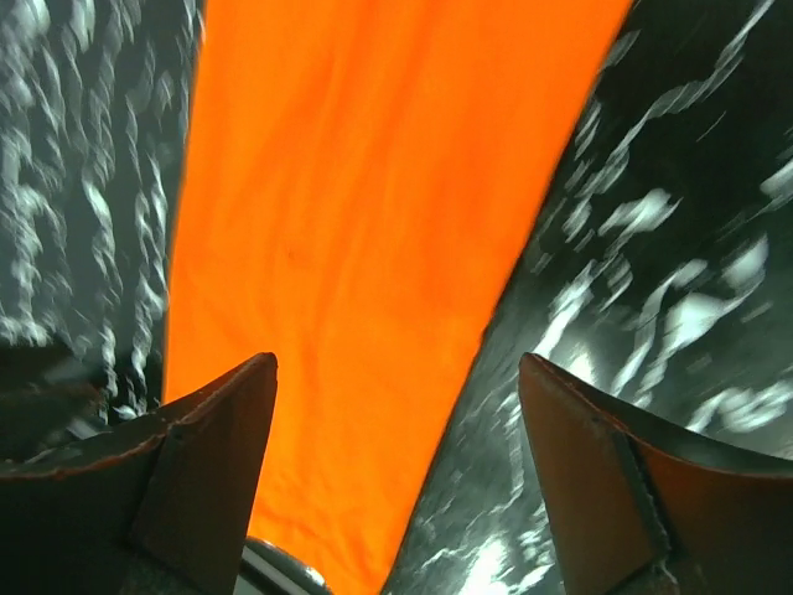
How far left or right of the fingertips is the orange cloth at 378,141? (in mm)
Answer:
Left by 9 mm
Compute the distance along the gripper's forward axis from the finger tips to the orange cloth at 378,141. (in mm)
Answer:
127 mm
